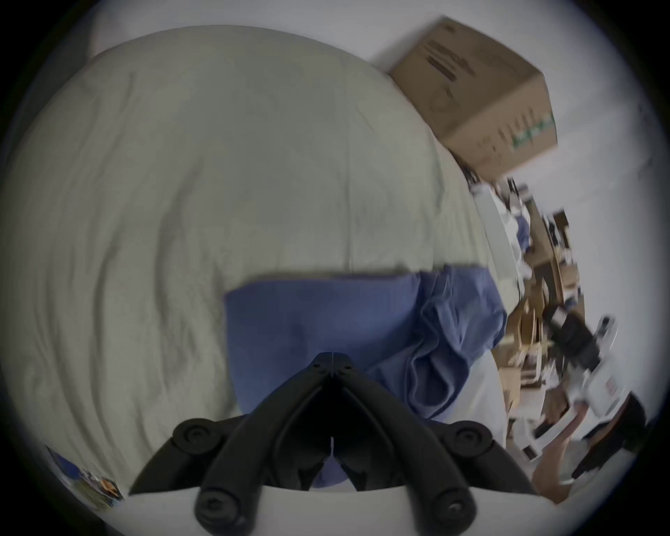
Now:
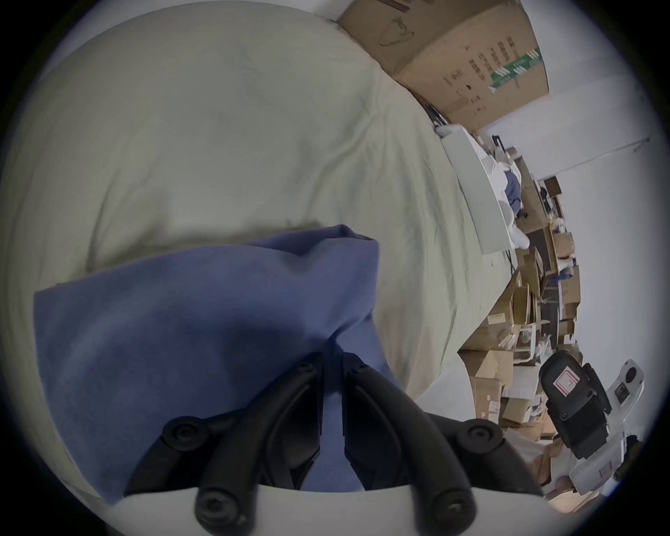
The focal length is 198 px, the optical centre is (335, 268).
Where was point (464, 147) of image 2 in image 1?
[490, 205]
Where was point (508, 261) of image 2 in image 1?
[517, 287]
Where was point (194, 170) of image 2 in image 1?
[392, 224]
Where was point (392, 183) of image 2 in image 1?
[456, 237]
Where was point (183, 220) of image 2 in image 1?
[395, 251]
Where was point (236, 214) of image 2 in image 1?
[412, 252]
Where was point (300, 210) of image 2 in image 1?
[430, 252]
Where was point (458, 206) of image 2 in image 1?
[484, 248]
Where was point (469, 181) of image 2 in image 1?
[491, 229]
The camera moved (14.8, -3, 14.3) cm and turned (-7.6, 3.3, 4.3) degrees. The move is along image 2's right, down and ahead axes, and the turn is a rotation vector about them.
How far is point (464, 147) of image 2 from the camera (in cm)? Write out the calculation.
Same point in image 1: (490, 205)
Lens distortion: too large to triangulate
Depth ≈ 31.0 cm
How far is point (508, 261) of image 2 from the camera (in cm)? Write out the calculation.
Same point in image 1: (517, 287)
Lens distortion: too large to triangulate
Depth ≈ 45.0 cm
